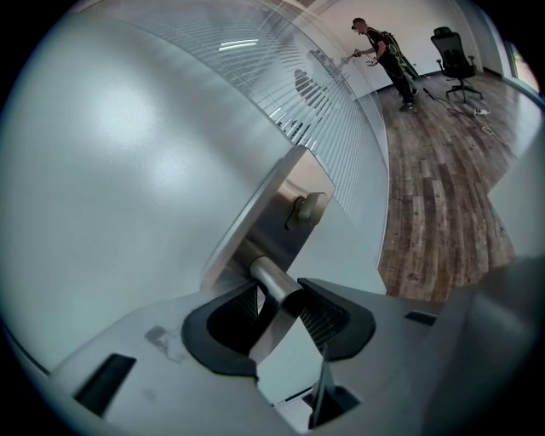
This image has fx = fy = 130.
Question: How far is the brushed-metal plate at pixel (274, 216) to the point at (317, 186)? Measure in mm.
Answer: About 54 millimetres, straight-line.

